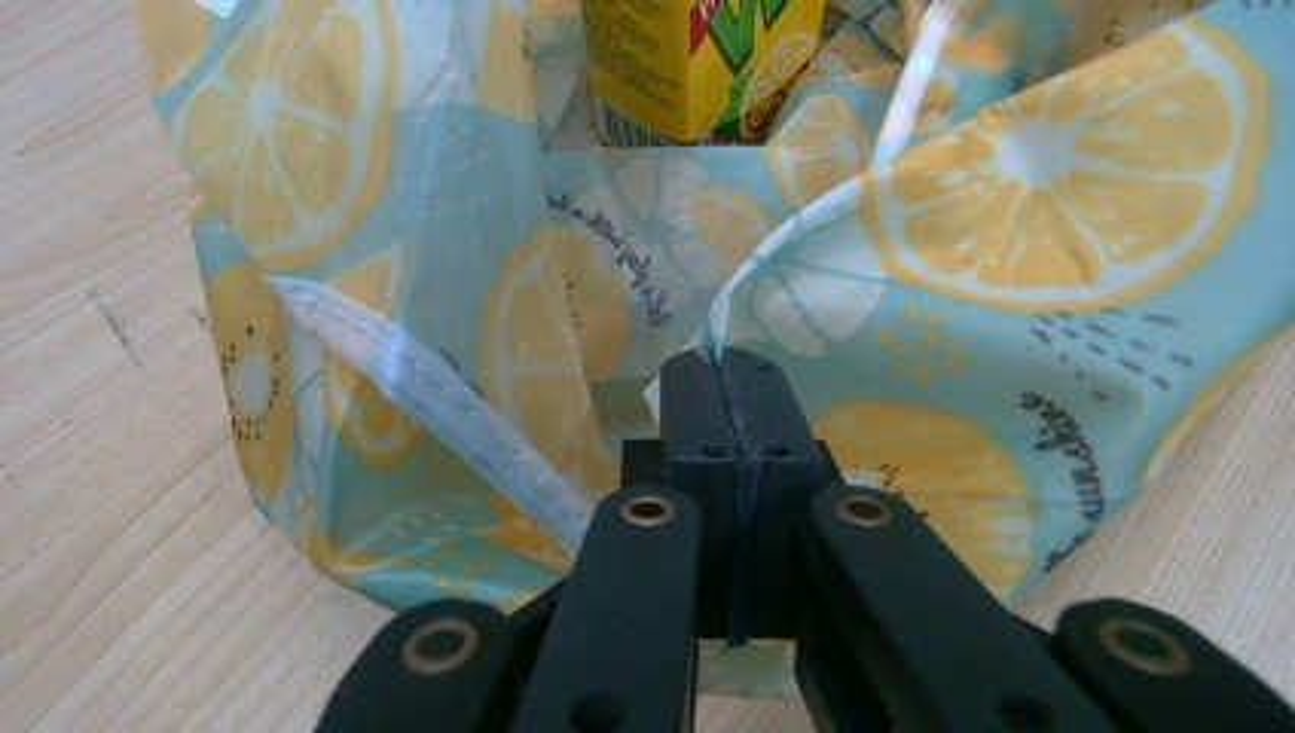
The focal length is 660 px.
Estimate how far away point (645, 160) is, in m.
0.171
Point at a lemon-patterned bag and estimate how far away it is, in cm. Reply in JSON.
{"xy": [991, 245], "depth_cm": 13.8}
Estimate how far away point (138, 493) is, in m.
0.179
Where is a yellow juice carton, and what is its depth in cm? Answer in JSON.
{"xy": [697, 62], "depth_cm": 16.8}
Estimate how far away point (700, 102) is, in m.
0.181
